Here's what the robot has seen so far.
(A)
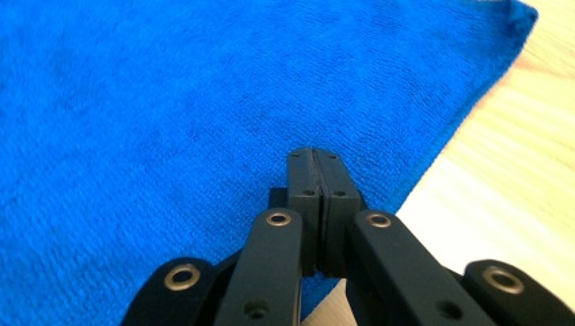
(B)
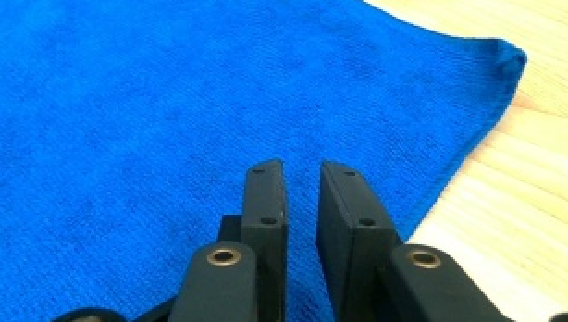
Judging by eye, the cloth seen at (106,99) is 172 millimetres from the camera.
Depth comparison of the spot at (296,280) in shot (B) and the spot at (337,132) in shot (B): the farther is the spot at (337,132) in shot (B).
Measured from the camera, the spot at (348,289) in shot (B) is 79 millimetres away.
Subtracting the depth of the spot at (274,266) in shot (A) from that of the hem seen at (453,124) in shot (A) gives 92 millimetres.
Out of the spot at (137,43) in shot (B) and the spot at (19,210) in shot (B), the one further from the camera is the spot at (137,43) in shot (B).
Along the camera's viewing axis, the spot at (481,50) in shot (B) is 184 millimetres out.
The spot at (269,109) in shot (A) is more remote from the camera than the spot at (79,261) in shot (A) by 34 millimetres.
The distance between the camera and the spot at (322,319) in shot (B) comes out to 124 millimetres.
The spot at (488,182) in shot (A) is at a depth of 136 millimetres.
